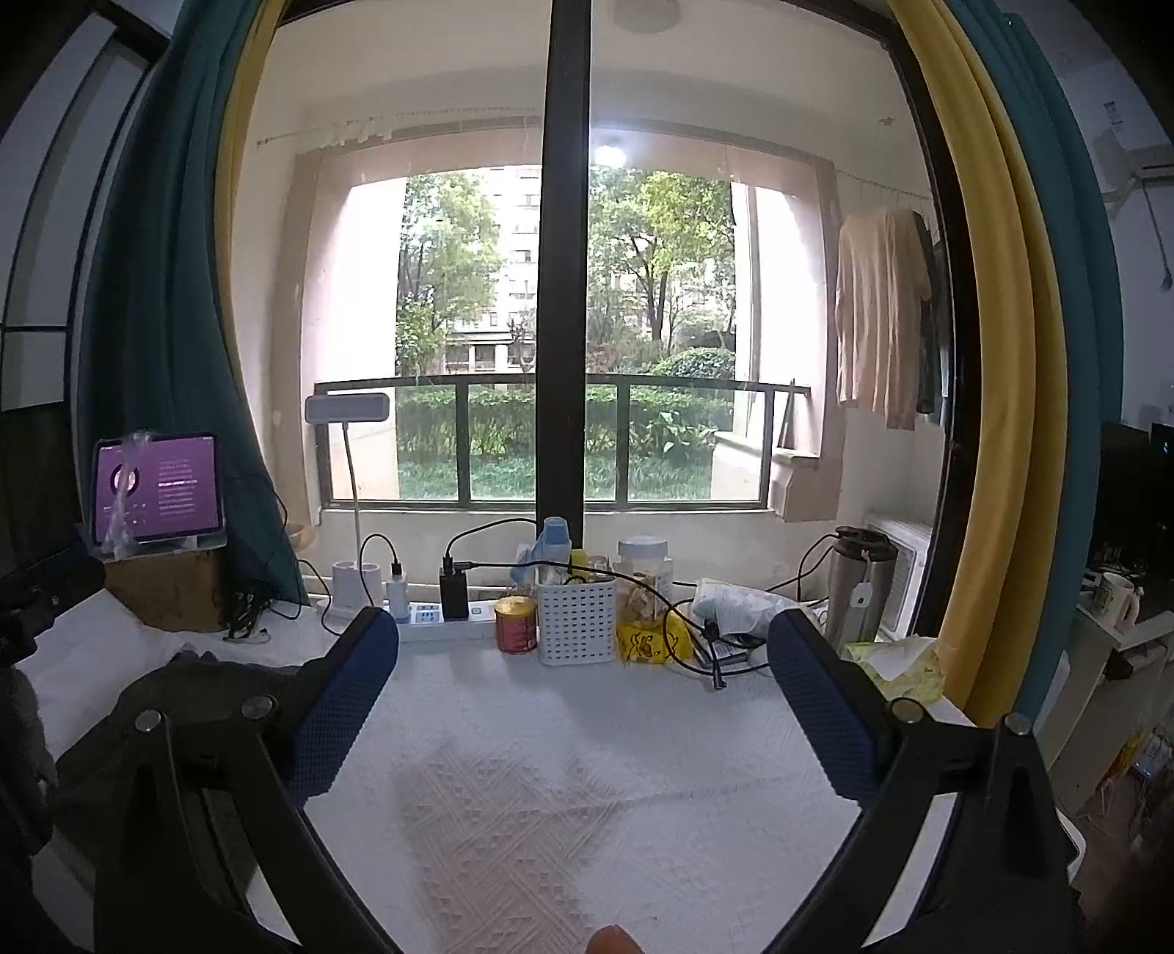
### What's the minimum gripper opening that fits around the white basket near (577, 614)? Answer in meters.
Roughly 0.091 m

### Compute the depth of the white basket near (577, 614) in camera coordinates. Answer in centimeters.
Roughly 52.2 cm

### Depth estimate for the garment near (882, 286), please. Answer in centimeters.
Roughly 113.1 cm

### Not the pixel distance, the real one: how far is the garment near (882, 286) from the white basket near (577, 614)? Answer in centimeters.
Roughly 140.5 cm

